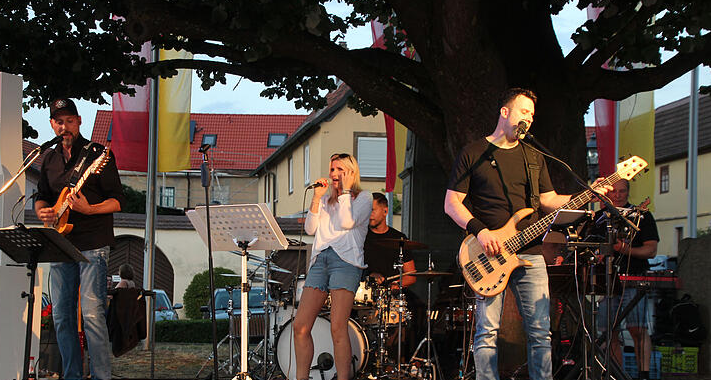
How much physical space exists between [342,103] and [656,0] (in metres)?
30.9

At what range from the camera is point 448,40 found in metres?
8.99

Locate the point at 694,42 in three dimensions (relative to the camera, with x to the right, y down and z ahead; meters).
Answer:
(3.31, -1.44, 8.76)

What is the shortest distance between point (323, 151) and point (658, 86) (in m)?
29.8

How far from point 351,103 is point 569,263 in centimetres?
718

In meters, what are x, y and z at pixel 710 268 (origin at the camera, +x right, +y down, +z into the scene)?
(4.51, 1.00, 11.41)

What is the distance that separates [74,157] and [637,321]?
5.97 metres

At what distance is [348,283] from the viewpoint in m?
7.40

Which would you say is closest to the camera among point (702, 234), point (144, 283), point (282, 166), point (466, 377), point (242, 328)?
point (242, 328)

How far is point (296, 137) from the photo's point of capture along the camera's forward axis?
143 feet

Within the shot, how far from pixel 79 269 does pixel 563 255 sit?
5562 mm

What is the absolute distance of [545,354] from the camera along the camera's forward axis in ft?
19.8

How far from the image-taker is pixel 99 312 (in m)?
7.03

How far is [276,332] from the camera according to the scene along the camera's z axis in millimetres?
9782

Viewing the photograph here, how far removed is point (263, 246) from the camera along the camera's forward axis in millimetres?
7530

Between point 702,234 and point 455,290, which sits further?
point 702,234

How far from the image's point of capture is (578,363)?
28.6 ft

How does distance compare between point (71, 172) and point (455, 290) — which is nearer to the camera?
point (71, 172)

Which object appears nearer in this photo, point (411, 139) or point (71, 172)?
point (71, 172)

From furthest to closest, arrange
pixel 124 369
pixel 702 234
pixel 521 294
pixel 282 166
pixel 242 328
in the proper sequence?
1. pixel 282 166
2. pixel 702 234
3. pixel 124 369
4. pixel 242 328
5. pixel 521 294

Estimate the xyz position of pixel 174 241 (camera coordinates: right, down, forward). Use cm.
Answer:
(-612, 174, 3013)

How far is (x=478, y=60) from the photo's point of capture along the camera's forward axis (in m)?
8.98

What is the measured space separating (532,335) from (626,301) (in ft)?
12.2
